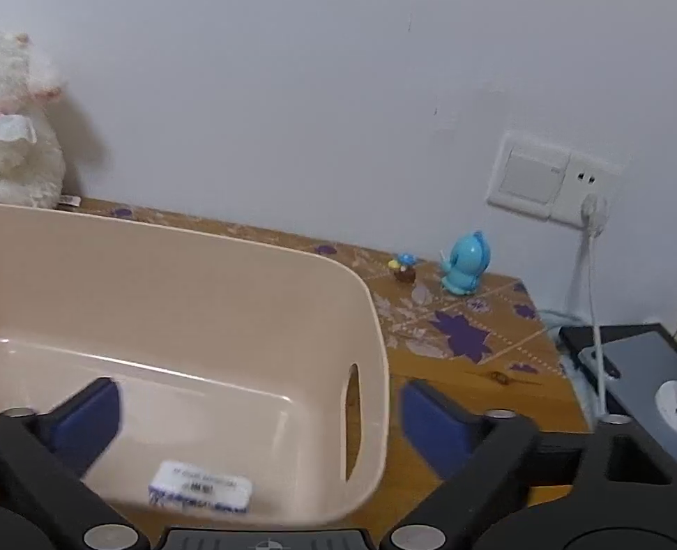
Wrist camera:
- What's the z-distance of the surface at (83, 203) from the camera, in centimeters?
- 60 cm
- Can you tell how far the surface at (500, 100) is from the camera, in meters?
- 0.56 m
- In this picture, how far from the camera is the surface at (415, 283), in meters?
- 0.59 m
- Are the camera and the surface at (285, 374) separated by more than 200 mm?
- yes
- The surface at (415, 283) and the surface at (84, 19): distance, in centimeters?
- 49 cm
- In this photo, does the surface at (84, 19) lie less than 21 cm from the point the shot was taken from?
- no
